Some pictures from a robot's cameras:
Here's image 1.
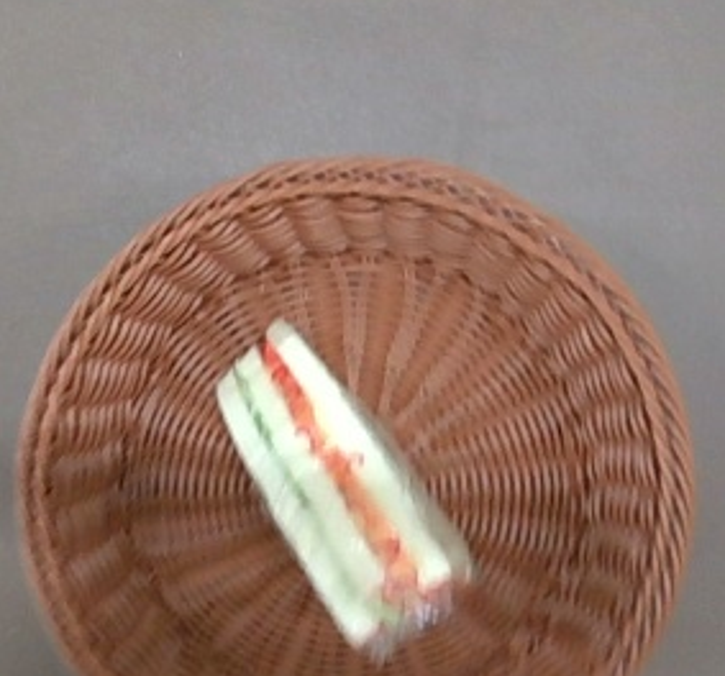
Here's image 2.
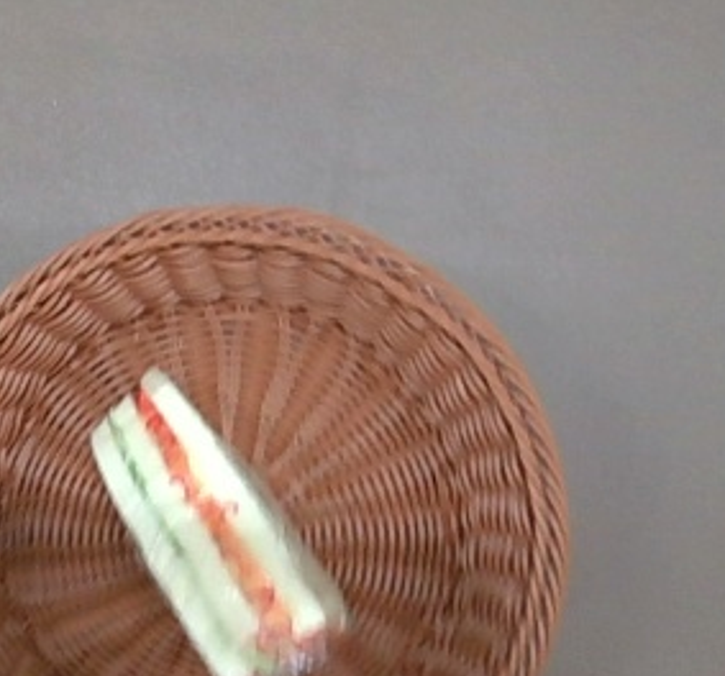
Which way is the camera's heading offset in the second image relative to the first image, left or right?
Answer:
right
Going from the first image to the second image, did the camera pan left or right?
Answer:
right
